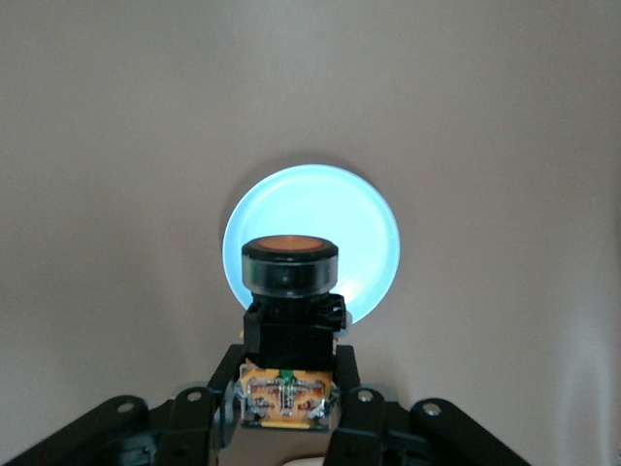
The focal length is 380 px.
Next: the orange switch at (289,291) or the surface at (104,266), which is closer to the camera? The orange switch at (289,291).
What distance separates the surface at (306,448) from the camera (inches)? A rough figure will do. 19 inches.
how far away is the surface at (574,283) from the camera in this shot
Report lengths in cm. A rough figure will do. 45 centimetres.
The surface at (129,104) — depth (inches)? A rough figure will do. 14 inches.
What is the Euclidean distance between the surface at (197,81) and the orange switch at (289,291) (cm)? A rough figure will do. 31 centimetres.
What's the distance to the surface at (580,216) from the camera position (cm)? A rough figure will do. 43 centimetres.
